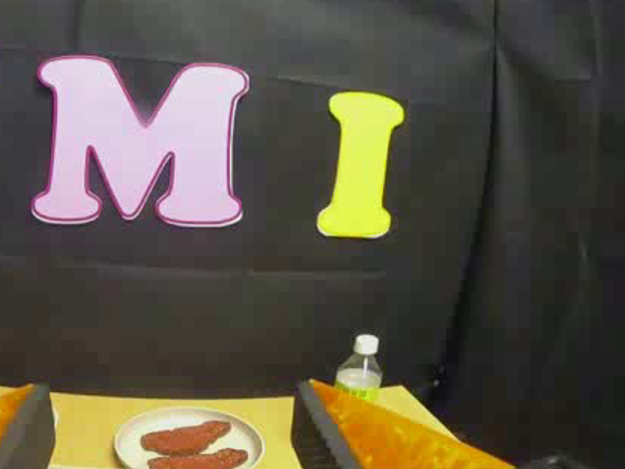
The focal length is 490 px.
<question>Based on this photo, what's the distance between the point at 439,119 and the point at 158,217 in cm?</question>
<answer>Approximately 61.7 cm.</answer>
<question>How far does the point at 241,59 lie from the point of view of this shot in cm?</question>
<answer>Approximately 79.7 cm.</answer>
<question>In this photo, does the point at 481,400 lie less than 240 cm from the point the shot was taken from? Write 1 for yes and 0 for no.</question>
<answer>1</answer>
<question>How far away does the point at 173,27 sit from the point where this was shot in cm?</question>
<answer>Approximately 73.8 cm.</answer>
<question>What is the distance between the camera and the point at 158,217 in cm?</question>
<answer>Approximately 78.5 cm.</answer>
